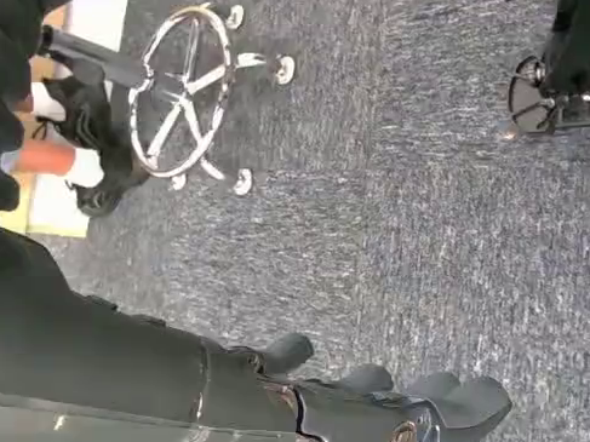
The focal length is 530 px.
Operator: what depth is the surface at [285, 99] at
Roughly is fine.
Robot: ~1.0m.
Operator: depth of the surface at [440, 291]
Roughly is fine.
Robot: ~0.7m.
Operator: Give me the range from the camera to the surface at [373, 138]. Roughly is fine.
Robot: ~0.8m.
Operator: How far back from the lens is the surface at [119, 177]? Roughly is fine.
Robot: ~1.4m.
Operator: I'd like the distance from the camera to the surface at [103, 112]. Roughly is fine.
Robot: ~1.4m.
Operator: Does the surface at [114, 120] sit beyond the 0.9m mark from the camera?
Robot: Yes.
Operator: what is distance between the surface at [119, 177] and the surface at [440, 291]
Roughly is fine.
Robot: ~0.9m.
